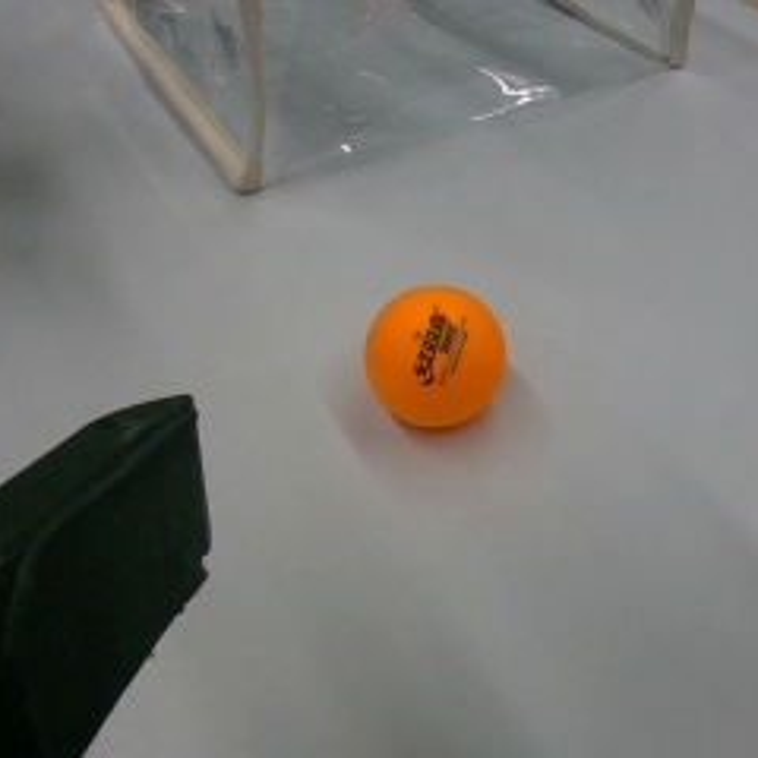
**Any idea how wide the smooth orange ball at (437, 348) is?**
4 cm

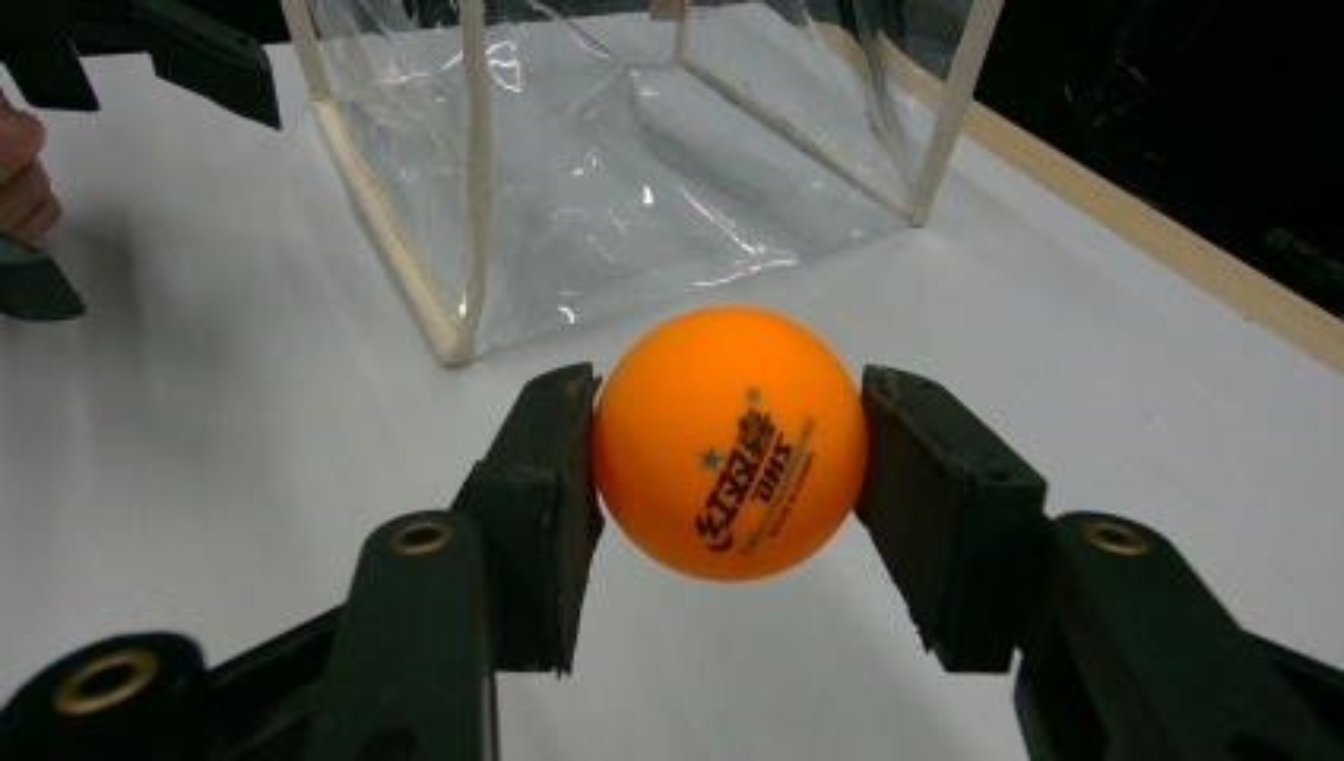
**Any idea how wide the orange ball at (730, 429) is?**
3 cm

